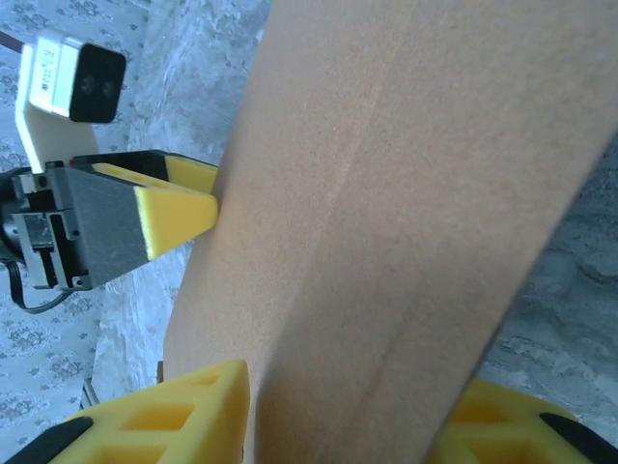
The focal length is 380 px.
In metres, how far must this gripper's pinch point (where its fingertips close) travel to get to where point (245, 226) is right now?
0.070

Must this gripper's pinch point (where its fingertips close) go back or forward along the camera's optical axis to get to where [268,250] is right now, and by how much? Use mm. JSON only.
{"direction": "forward", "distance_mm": 25}

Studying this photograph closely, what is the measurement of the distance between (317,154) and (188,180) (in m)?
0.174

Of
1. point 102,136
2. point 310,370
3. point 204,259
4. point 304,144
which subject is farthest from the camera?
point 102,136

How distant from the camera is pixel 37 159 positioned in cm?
20.1

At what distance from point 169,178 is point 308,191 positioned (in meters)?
0.182

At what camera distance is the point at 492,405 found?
0.223 ft

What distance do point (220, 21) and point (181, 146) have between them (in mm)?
139

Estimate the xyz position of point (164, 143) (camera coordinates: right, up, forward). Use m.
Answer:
(-0.187, 0.114, 0.483)

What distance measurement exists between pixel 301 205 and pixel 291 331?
0.110ft

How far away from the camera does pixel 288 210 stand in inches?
4.40

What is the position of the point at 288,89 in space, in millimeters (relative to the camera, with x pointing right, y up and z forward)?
(-8, 52, 137)

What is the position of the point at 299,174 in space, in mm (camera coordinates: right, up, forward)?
(-3, 17, 110)

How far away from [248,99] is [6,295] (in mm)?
641

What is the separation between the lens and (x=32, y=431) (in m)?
0.635

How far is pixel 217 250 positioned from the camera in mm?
178

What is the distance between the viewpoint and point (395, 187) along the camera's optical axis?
6.9 centimetres

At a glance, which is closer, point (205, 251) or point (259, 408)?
point (259, 408)

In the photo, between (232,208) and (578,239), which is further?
(232,208)

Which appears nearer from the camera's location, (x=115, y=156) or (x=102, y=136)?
(x=115, y=156)

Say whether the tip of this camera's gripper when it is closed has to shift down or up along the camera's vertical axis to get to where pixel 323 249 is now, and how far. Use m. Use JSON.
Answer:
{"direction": "up", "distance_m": 0.031}

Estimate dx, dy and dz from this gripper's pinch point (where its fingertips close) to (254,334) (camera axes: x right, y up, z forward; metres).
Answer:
(-0.018, 0.004, 0.021)

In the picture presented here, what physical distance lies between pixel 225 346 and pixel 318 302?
0.066 meters

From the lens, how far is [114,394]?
1.700 feet

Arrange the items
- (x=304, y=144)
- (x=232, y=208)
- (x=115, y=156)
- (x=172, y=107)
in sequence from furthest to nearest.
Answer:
(x=172, y=107) → (x=115, y=156) → (x=232, y=208) → (x=304, y=144)

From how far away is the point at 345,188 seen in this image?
3.34 inches

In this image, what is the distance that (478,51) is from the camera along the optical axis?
0.057m
